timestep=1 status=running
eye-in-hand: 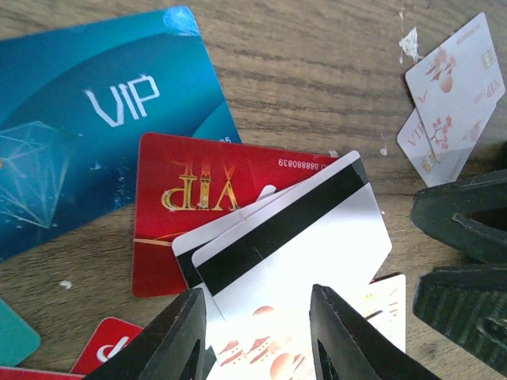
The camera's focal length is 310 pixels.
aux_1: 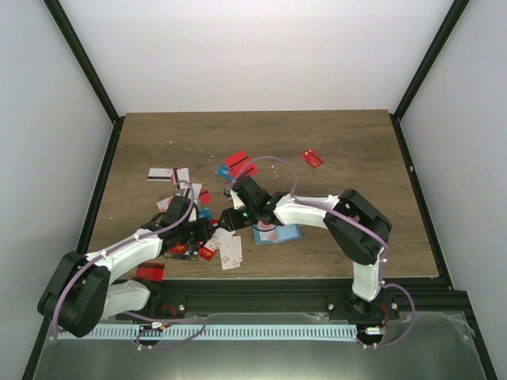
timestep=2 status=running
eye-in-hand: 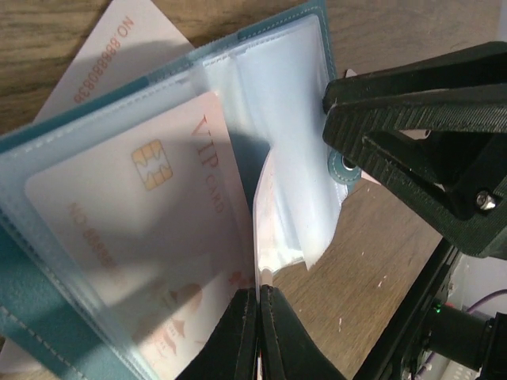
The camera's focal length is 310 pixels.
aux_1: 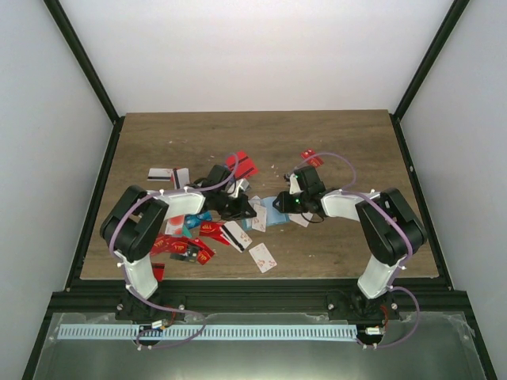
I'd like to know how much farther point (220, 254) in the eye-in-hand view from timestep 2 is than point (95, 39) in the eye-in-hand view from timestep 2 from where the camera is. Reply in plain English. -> Relative to point (95, 39) in the eye-in-hand view from timestep 2, point (220, 254) in the eye-in-hand view from timestep 2 is further back by 2.7 cm.
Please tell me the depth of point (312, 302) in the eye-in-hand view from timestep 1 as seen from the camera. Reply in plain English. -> The range from the camera to point (312, 302) in the eye-in-hand view from timestep 1 is 9.7 cm.
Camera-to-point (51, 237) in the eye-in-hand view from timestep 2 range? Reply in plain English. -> The camera depth at point (51, 237) in the eye-in-hand view from timestep 2 is 6.6 cm.
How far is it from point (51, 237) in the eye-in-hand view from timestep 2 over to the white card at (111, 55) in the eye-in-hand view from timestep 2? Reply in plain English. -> The segment joining point (51, 237) in the eye-in-hand view from timestep 2 and the white card at (111, 55) in the eye-in-hand view from timestep 2 has a length of 4.9 cm.
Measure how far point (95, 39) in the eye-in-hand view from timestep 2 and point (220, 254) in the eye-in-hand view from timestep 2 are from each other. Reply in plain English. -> The distance of point (95, 39) in the eye-in-hand view from timestep 2 from point (220, 254) in the eye-in-hand view from timestep 2 is about 7.2 cm.
